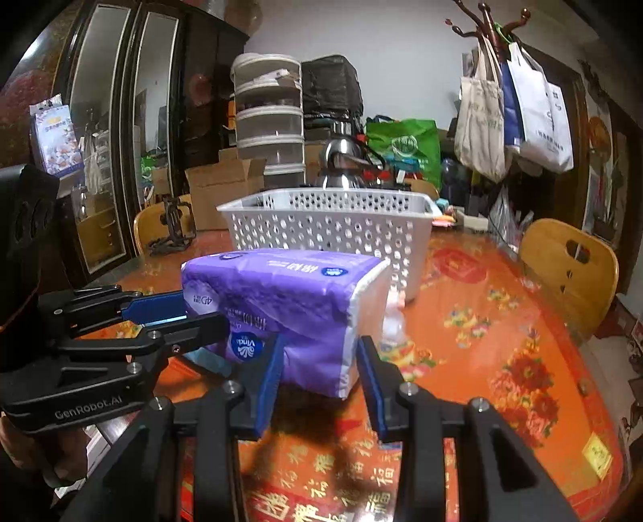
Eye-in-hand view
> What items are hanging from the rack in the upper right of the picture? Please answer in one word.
Bags
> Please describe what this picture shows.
A gripper with black and blue jaws reaches over a cluttered table with an orange floral covering, with various household items, chairs, a mirrored cabinet and hanging bags around it.
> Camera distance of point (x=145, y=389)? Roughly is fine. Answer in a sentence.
Its depth is about 7 cm.
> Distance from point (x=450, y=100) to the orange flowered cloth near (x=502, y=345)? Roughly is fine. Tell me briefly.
Looks like 159 cm.
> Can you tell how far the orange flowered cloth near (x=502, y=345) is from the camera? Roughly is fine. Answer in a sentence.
The camera is 22 cm from the orange flowered cloth near (x=502, y=345).
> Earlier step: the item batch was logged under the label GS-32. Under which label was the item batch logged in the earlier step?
The item batch was logged under the label GS-32.
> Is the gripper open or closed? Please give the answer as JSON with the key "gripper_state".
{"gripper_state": "open"}
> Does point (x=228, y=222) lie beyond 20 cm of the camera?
Yep
